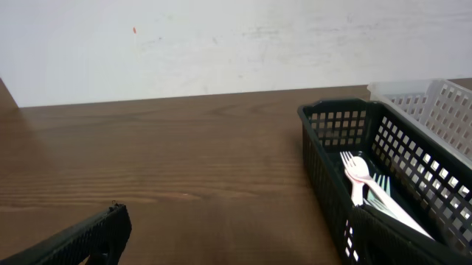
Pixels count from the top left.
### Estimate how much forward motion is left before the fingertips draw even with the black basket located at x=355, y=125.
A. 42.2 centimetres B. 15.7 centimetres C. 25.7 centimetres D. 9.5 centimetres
C

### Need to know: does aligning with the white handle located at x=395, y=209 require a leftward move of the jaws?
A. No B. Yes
A

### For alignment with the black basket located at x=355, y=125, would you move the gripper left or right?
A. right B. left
A

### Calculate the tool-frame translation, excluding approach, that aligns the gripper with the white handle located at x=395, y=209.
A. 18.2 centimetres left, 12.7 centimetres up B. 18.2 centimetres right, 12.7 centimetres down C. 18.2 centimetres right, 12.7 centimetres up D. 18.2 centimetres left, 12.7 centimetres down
B

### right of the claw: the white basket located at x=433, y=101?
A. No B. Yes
B

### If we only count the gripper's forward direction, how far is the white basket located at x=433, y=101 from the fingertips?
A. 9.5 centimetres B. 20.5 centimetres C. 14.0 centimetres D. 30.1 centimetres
D

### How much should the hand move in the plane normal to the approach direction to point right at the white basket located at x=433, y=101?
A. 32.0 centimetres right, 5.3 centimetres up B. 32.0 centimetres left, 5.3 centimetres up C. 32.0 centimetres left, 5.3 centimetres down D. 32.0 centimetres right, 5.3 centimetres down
D

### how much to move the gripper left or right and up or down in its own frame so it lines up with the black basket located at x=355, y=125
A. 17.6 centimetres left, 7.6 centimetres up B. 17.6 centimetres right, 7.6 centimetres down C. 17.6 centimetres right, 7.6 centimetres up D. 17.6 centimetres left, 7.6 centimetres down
B

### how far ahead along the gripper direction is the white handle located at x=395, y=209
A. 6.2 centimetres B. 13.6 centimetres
B

